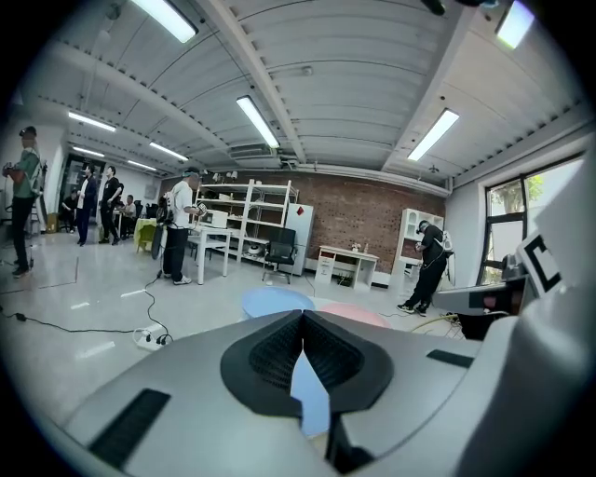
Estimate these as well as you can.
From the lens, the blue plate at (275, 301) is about 0.48 m away.
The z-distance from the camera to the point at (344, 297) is 2.15 m.
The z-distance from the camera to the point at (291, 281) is 2.50 m.
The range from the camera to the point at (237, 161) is 3.32 m.
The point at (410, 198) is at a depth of 2.76 m.
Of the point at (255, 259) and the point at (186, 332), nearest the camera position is the point at (186, 332).
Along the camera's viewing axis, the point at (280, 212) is 3.45 m out.
